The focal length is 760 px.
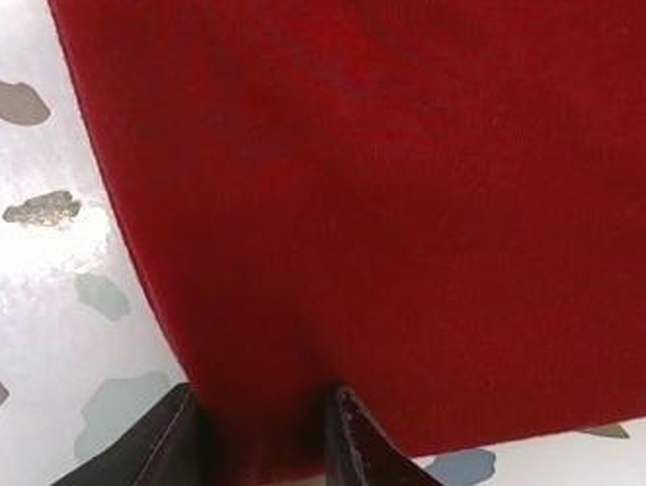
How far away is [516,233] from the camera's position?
0.139m

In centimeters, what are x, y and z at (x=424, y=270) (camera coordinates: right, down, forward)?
(1.9, 0.5, 14.0)

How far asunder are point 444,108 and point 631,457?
0.297ft

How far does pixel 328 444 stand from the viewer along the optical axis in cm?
12.5

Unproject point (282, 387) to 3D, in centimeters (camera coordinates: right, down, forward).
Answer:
(-0.8, 2.8, 14.6)

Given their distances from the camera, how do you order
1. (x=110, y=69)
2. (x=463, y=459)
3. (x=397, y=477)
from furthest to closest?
(x=463, y=459)
(x=110, y=69)
(x=397, y=477)

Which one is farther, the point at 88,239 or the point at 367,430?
the point at 88,239

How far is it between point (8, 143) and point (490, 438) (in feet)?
0.350

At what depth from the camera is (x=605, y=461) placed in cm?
16.5

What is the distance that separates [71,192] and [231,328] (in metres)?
0.038

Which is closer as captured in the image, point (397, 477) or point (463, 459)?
point (397, 477)

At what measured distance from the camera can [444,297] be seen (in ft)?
0.467

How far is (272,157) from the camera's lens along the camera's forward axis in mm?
131

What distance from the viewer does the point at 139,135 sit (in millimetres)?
128

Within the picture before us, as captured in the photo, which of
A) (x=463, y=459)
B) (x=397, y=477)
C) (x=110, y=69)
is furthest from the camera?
(x=463, y=459)

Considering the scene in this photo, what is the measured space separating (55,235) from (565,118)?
0.303 feet

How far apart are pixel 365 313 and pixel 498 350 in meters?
0.027

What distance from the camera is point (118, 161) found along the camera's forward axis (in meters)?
0.129

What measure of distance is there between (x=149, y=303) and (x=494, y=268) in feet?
0.211

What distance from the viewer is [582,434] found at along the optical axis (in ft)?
0.531

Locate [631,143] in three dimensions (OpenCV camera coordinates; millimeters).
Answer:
(55, -18, 137)

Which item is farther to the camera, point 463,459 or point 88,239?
point 463,459

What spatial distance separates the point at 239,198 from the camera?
133mm
